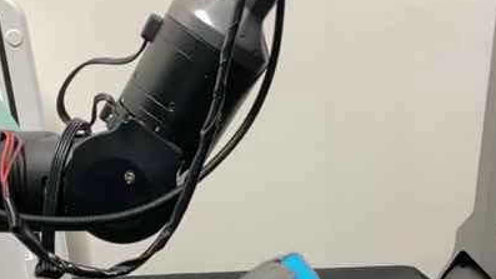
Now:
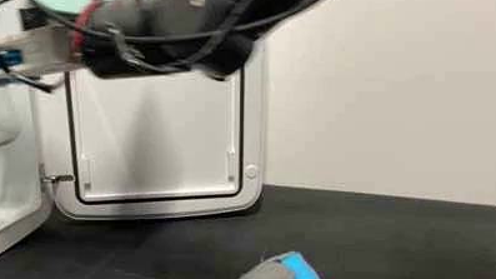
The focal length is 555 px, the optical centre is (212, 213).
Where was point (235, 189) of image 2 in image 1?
out of view
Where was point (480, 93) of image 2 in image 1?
[287, 159]
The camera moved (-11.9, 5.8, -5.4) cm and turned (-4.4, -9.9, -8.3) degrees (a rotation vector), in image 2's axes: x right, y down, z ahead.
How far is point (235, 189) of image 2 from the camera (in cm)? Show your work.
In image 1: out of view, so can't triangulate
Depth ≈ 71.6 cm
